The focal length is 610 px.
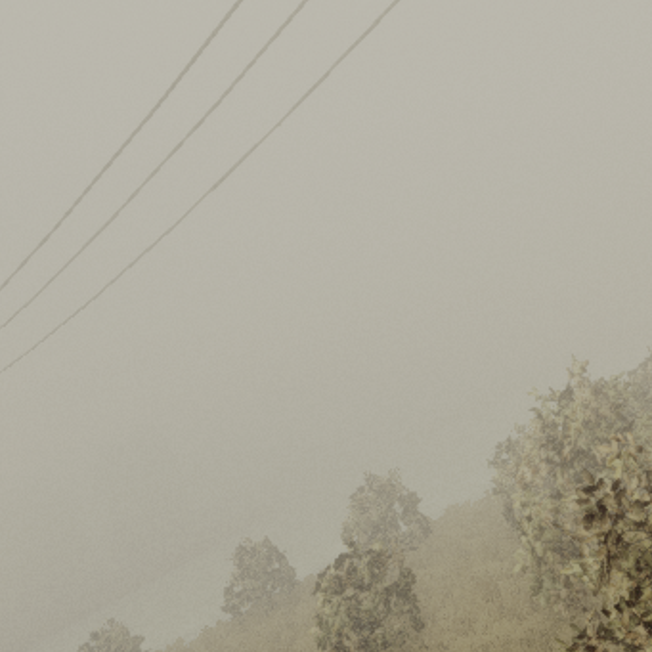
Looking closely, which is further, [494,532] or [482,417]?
[482,417]

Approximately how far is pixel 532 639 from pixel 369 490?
34.8 ft

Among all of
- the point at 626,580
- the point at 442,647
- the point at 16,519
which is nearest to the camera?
the point at 626,580

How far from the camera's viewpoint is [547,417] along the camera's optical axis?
10.8m

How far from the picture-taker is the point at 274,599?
73.6 feet

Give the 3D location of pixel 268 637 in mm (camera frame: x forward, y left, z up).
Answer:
(18854, 1492, -8875)

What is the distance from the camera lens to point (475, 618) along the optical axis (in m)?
12.3

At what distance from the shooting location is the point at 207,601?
114ft

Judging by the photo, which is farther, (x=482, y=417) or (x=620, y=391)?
(x=482, y=417)

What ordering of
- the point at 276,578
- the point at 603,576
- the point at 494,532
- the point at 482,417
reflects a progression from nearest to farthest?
1. the point at 603,576
2. the point at 494,532
3. the point at 276,578
4. the point at 482,417

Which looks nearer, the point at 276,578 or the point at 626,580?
the point at 626,580

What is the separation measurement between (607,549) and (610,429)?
551cm

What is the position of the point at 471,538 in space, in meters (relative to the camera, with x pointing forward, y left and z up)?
(17.98, -4.31, -6.07)
